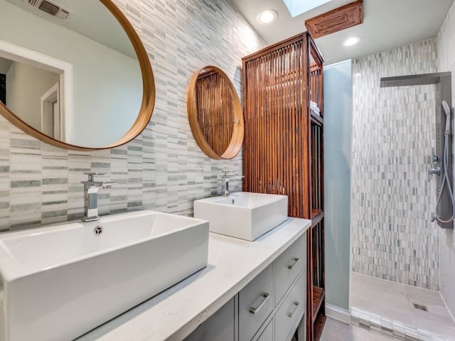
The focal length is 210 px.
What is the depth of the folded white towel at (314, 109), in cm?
162.5
